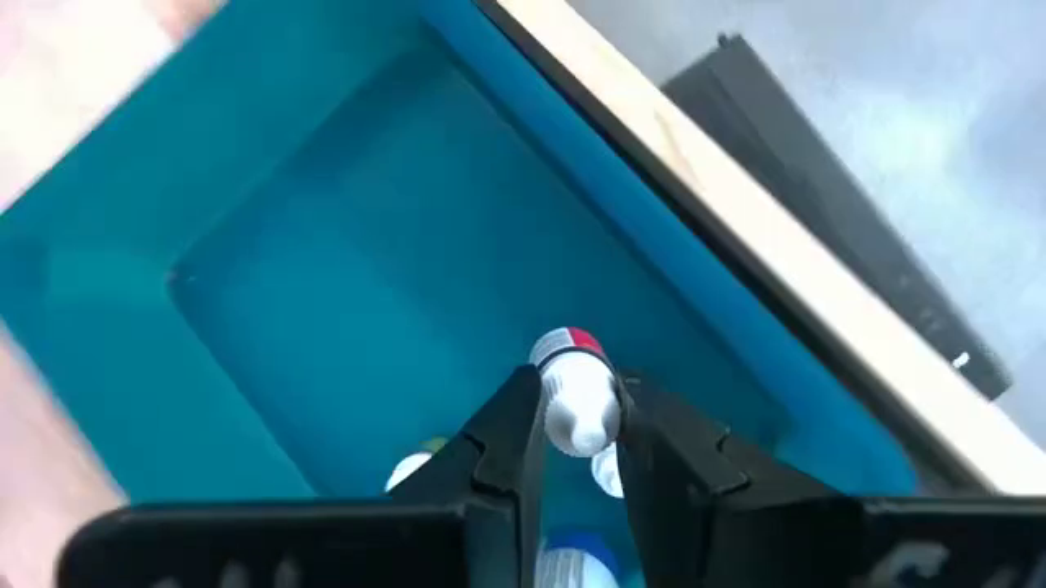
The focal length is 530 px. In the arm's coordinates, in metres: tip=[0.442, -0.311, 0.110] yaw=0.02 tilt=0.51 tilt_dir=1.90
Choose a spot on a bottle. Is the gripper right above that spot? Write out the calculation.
Bottle: at (582, 410)
Spot straight below the gripper: (580, 385)
Offset right in the picture ~ 0.002 m
Offset up in the picture ~ -0.004 m
Picture right, in the arm's axes = (cos(yaw), sin(yaw)) = (cos(0.02), sin(0.02)) = (1.000, 0.020)
Picture up, in the arm's axes = (-sin(yaw), cos(yaw)) = (-0.020, 1.000)
Move = offset right * picture right + offset up * picture up = 0.002 * (1.000, 0.020) + (-0.004) * (-0.020, 1.000) = (0.002, -0.004) m
Goal = tip + move = (0.442, -0.311) + (0.002, -0.004) = (0.444, -0.315) m
Length of the move = sqrt(0.002**2 + (-0.004)**2) = 0.004 m
Lined up (within 0.02 m)? 0.004 < 0.02, so yes
